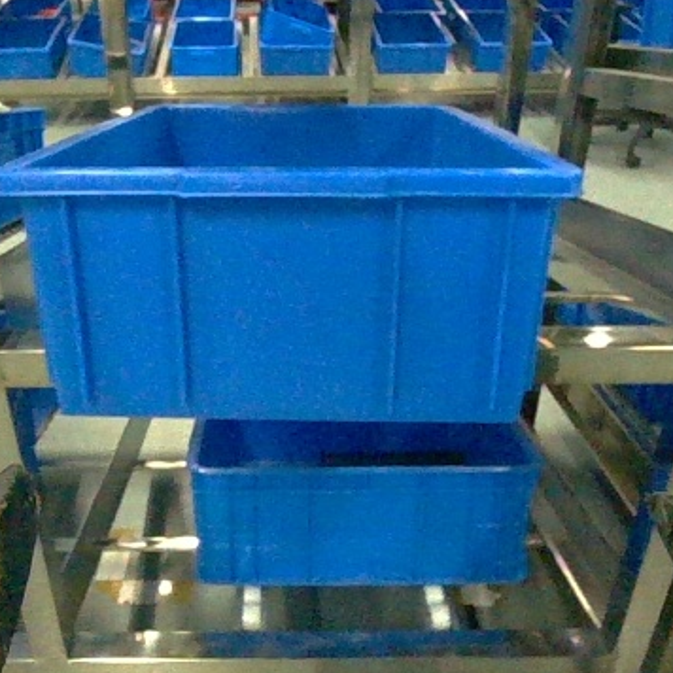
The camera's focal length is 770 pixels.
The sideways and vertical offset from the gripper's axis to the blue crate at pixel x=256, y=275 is 1.2 inches to the left and 5.7 inches down.
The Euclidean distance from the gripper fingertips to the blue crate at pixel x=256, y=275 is 14.8 inches.
